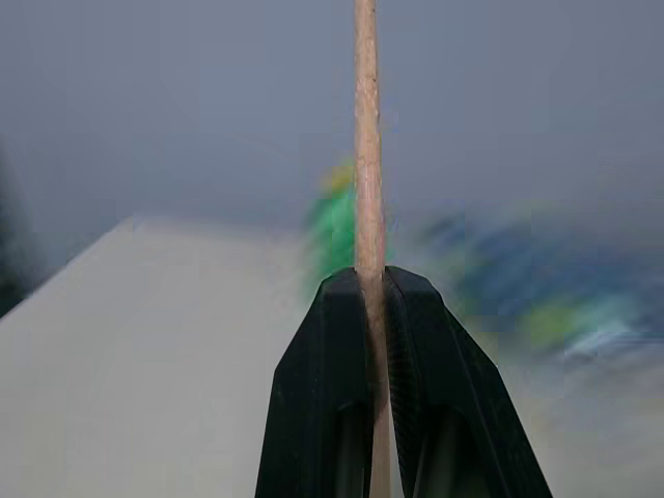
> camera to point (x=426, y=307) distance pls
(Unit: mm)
74 mm
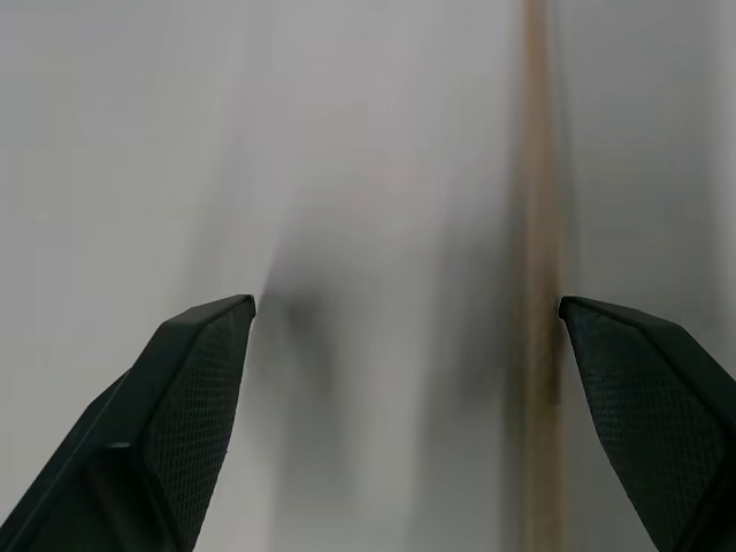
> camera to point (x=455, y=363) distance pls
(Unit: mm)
100 mm
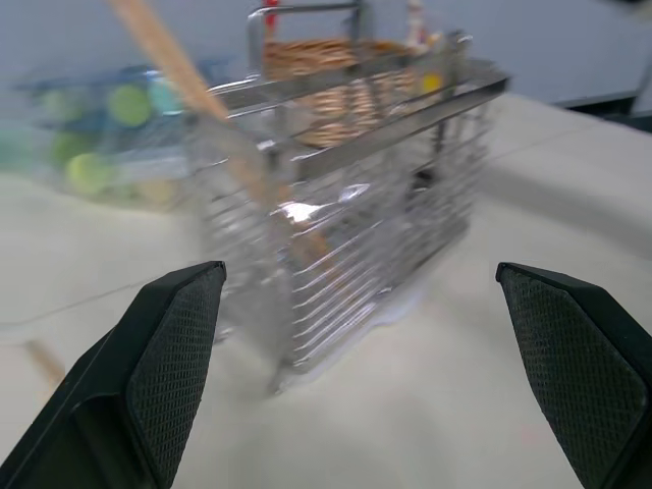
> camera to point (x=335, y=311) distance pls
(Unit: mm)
249 mm
